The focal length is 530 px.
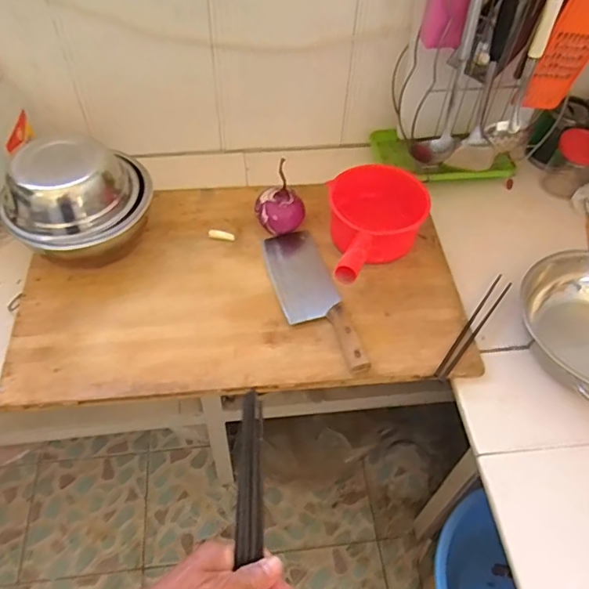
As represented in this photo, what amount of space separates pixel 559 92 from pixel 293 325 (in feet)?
2.022

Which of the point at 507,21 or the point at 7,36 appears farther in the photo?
the point at 7,36

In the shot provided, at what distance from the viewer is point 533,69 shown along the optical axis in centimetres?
85.8

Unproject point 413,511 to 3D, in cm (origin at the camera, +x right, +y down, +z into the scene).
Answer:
(32.3, 58.5, 143.1)

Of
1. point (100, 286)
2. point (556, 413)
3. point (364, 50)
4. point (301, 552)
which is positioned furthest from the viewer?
point (301, 552)

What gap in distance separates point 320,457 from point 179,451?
1.334ft

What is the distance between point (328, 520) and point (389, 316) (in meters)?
0.809

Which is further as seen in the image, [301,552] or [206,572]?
[301,552]

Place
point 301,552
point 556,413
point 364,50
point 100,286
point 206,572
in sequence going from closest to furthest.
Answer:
point 206,572 < point 556,413 < point 100,286 < point 364,50 < point 301,552

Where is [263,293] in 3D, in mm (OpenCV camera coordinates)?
(-50, -2, 854)

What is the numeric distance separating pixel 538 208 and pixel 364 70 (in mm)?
449

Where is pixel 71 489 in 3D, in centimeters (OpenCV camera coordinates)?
(-59.9, 52.5, 142.3)

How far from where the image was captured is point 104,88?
3.180ft

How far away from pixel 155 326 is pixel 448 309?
46.2cm

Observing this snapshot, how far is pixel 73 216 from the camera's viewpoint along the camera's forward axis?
816 mm

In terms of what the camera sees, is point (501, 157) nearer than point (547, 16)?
No

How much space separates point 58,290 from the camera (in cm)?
84.4

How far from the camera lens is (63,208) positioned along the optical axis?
0.808 meters

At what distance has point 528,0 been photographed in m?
0.824

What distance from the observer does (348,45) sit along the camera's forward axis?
95.6 centimetres

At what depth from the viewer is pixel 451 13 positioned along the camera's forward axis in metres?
0.791

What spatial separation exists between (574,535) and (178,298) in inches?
25.08

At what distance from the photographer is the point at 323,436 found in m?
1.398
